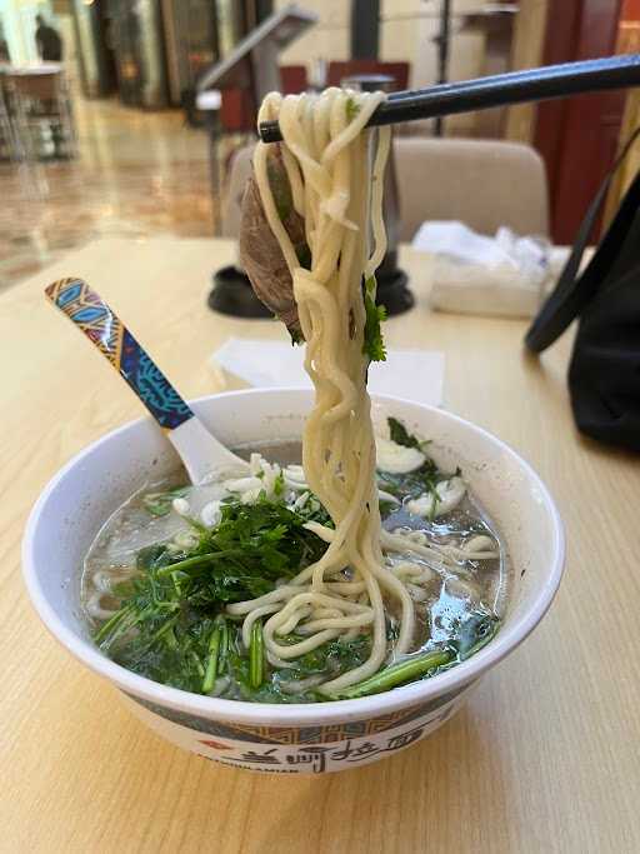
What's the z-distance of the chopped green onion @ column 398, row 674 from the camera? That's 0.332 m.
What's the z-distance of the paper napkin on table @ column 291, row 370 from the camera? That's 0.590 m.
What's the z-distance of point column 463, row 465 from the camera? That's 0.424 m.
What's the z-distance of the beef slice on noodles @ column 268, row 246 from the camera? That's 0.343 m.
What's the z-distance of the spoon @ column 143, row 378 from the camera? That's 0.442 m.
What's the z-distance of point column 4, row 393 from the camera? That's 0.595 m.
